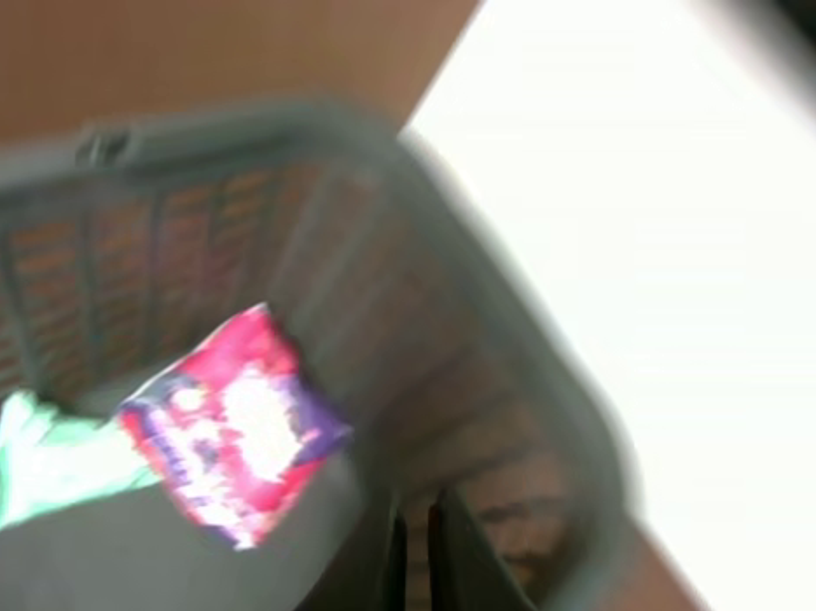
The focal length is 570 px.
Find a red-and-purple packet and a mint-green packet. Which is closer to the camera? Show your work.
Red-and-purple packet: pixel (233, 428), depth ≈ 40.9 cm
Mint-green packet: pixel (67, 461), depth ≈ 36.9 cm
Depths: 36.9 < 40.9
Closer to the camera: mint-green packet
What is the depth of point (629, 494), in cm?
28.8
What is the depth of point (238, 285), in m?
0.409
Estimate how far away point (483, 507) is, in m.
0.374
